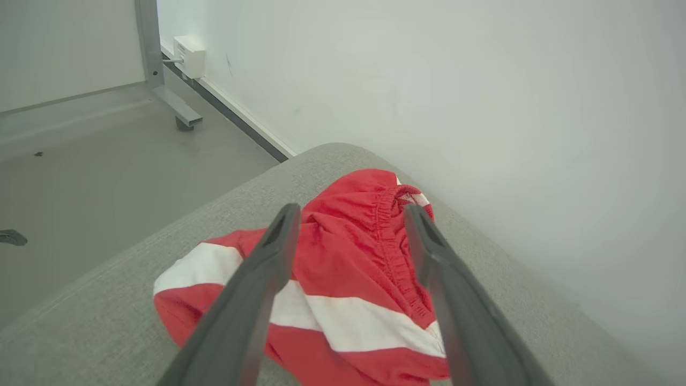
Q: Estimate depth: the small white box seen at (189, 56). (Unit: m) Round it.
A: 0.68
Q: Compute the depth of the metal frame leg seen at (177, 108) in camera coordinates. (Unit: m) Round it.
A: 0.66
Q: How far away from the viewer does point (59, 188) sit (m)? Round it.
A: 0.51
